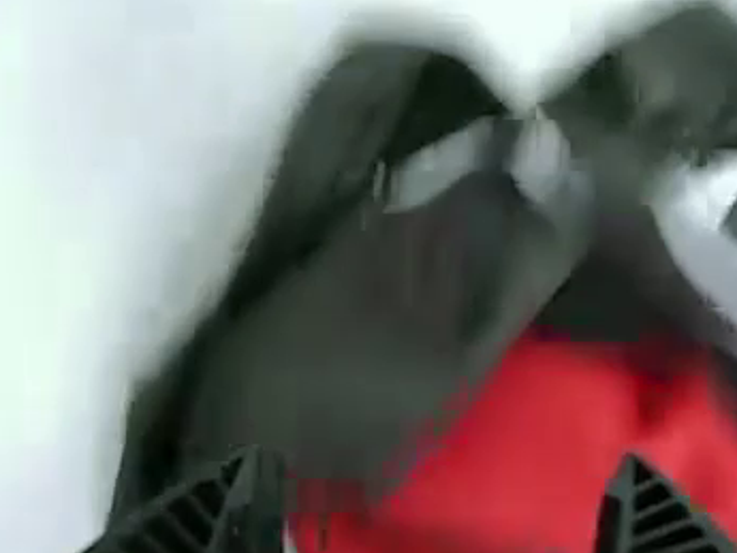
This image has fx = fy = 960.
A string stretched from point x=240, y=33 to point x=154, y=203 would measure 6.2 cm.
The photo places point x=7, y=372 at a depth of 32.7 cm.
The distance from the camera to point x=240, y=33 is 31.7 cm.
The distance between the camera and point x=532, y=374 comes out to 23.7 cm.
